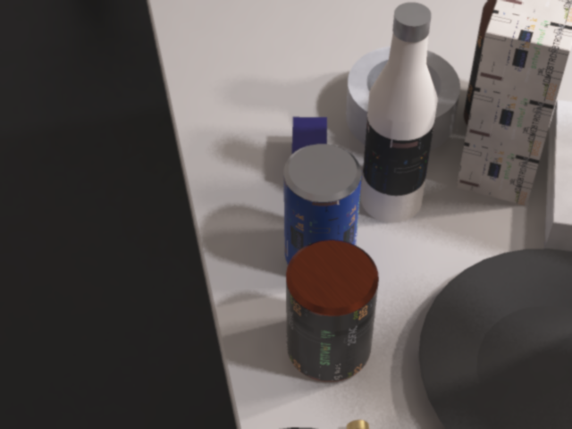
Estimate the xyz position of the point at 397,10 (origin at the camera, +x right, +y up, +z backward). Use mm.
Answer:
(90, 165, -811)

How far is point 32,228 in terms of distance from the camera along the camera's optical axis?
5.722ft

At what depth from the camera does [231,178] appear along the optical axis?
1.005 meters

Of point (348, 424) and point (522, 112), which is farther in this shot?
point (522, 112)

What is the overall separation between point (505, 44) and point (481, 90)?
5.9 centimetres

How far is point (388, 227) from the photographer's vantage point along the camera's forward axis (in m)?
0.964

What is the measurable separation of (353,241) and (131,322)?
2.616 feet

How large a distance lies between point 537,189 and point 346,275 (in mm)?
293

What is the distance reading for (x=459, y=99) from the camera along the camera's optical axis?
1074mm

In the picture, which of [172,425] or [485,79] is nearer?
[485,79]

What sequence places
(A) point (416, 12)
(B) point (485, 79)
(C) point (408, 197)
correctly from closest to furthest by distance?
(A) point (416, 12) < (B) point (485, 79) < (C) point (408, 197)

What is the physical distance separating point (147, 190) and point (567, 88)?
0.906 meters

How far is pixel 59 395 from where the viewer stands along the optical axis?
1537 millimetres

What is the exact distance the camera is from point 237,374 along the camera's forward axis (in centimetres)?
86.3

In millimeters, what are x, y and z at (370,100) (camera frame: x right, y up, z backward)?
(74, 99, -875)

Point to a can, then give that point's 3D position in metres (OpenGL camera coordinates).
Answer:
(320, 197), at (0.028, 0.014, -0.830)

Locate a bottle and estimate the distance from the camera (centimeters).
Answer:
(400,121), 86.1 centimeters

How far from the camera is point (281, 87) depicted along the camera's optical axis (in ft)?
3.569

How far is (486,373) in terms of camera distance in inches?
33.76
